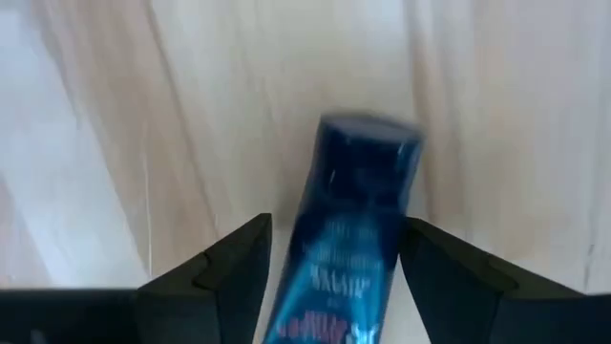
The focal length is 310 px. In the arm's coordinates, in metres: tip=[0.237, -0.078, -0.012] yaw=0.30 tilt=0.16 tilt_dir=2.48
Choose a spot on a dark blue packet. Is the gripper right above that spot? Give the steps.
Dark blue packet: at (358, 234)
Where the gripper would land: (335, 225)
Gap right in the picture ≈ 0.006 m
Gap up in the picture ≈ 0.006 m, after correcting for the viewing angle (in raw pixels, the point is below the landing spot)
Picture right, in the arm's axes = (cos(yaw), sin(yaw)) = (cos(0.30), sin(0.30)) = (0.955, 0.296)
Picture up, in the arm's axes = (-sin(yaw), cos(yaw)) = (-0.296, 0.955)
Move = gap right × picture right + gap up × picture up = 0.006 × (0.955, 0.296) + 0.006 × (-0.296, 0.955) = (0.004, 0.008) m
Goal = tip + move = (0.237, -0.078) + (0.004, 0.008) = (0.241, -0.070) m
Distance to move = √(0.004² + 0.008²) = 0.009 m
Lined up (within 0.02 m)? 0.009 < 0.02, so yes
